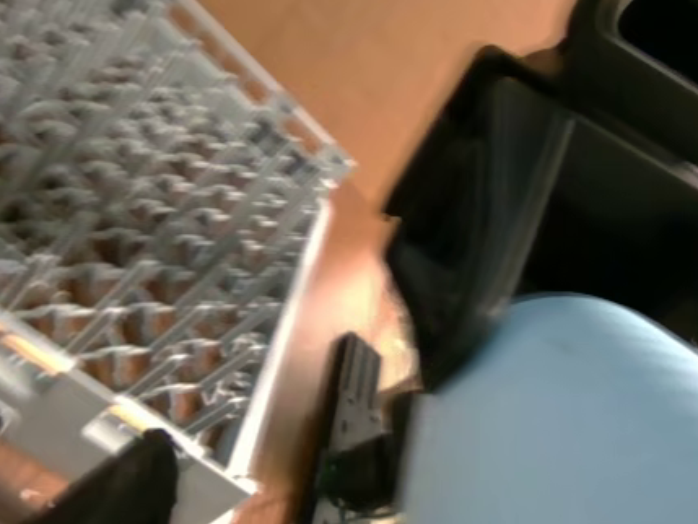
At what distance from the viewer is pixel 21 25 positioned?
19.87 inches

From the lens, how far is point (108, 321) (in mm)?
419

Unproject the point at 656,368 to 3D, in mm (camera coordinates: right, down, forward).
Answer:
(43, 15, 75)

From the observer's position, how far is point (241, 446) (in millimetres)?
433

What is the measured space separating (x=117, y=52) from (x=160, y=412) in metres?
0.418

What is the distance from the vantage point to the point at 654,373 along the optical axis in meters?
0.074

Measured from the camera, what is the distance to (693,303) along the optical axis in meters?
0.144

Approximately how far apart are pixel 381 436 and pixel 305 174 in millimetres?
372

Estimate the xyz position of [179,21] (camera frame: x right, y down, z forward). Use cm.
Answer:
(-20.6, -29.1, 63.8)

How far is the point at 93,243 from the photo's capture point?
452mm

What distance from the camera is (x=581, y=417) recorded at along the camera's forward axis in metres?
0.072

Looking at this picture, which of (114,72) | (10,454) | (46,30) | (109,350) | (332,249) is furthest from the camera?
(332,249)

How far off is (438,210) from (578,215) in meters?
0.047

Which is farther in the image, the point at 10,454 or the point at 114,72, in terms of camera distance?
the point at 114,72

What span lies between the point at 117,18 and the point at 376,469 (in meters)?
0.574

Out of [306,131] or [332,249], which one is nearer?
[306,131]

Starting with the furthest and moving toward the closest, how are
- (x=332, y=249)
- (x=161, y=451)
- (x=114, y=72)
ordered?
1. (x=332, y=249)
2. (x=114, y=72)
3. (x=161, y=451)

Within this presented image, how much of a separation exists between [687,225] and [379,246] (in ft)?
2.389

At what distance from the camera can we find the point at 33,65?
0.496 m

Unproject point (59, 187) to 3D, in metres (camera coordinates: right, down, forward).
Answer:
(-0.255, -0.065, 0.456)

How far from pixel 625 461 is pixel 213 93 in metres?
0.682

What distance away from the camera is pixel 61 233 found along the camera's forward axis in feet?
1.408

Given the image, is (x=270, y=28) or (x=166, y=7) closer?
(x=166, y=7)
